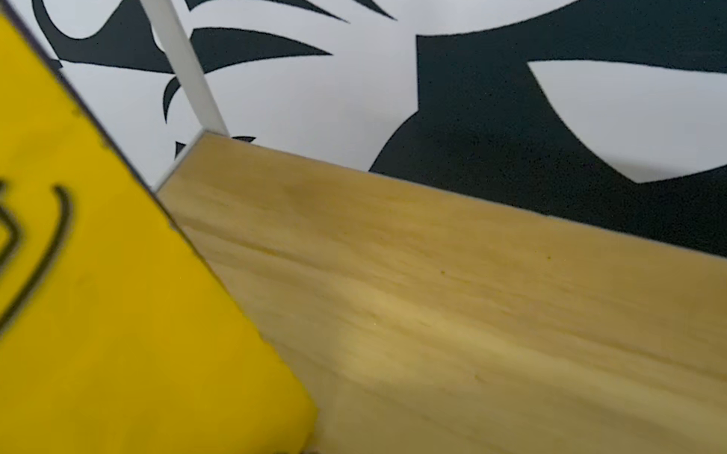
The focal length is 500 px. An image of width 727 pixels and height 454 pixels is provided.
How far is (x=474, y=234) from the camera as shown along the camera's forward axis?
0.461 ft

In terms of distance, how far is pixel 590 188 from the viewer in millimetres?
292

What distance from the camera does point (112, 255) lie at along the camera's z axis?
6.0 centimetres

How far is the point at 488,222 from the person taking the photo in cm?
14.2

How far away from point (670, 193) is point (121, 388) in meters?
0.28

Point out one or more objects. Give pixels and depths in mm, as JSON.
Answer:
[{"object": "pale wooden rack", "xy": [630, 361], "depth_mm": 116}]

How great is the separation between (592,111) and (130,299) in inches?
10.02

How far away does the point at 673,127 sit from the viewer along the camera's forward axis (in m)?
0.25

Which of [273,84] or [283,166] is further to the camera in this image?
[273,84]

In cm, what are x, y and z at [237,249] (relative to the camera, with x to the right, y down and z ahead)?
(-3.8, 0.6, 14.7)

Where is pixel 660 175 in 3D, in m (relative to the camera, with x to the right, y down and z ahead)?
(0.149, -0.026, 0.272)

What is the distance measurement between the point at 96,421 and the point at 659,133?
0.887 feet

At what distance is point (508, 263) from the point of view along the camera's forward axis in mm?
134

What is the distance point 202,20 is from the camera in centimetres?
32.0

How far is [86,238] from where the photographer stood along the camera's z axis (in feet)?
0.19

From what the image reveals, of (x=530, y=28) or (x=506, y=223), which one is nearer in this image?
(x=506, y=223)

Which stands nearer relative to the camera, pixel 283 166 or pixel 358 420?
pixel 358 420

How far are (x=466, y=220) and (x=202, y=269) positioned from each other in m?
0.09
